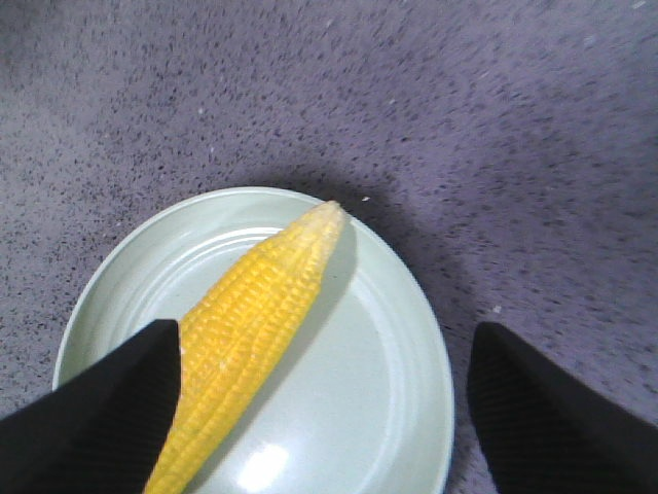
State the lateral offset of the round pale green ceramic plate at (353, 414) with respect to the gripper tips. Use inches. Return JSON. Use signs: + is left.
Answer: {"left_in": -0.5}
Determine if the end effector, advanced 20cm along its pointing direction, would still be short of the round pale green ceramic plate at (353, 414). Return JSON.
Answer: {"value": false}
